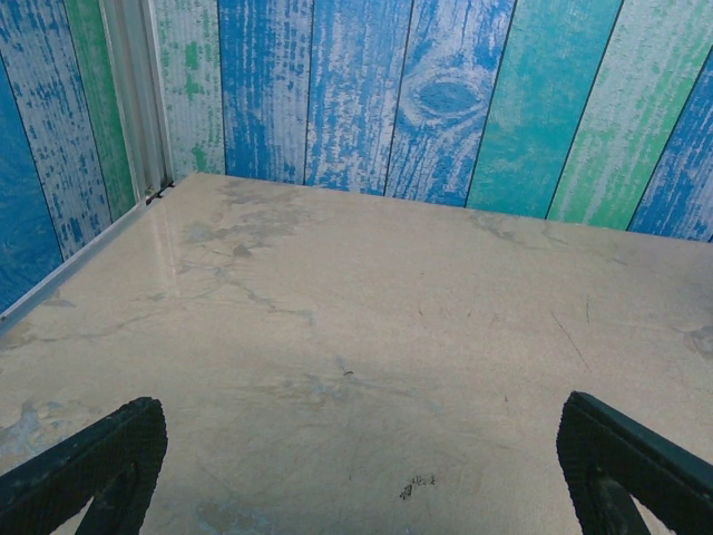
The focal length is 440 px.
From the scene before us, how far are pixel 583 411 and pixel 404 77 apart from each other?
0.424 metres

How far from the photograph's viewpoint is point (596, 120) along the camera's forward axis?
0.448 metres

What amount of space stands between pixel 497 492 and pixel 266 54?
43.6 cm

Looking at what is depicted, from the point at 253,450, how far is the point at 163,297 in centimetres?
14.4

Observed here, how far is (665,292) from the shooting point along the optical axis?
384mm

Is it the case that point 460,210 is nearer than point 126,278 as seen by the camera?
No

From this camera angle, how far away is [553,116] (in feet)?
1.477

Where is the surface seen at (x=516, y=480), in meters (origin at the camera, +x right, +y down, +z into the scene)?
(0.081, 0.109, 0.220)

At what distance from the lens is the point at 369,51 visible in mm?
437

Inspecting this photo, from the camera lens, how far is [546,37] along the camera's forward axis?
0.415m

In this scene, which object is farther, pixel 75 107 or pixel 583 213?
pixel 583 213

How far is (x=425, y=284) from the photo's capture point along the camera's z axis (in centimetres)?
35.7

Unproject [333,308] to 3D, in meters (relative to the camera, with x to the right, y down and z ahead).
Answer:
(-0.018, 0.029, 0.320)

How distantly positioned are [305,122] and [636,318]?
370mm

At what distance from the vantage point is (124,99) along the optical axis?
448 millimetres

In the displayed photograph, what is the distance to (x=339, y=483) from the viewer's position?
210 mm

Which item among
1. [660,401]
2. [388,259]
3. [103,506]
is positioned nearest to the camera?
[103,506]

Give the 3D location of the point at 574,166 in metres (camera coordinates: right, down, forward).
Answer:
(0.236, -0.111, 0.474)

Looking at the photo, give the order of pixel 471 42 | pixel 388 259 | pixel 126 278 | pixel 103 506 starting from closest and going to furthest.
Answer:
1. pixel 103 506
2. pixel 126 278
3. pixel 388 259
4. pixel 471 42

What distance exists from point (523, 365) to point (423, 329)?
7.0 cm

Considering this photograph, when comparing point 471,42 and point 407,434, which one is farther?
point 471,42

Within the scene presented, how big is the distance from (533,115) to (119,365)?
0.436 meters

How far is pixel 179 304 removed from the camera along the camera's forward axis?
305 millimetres
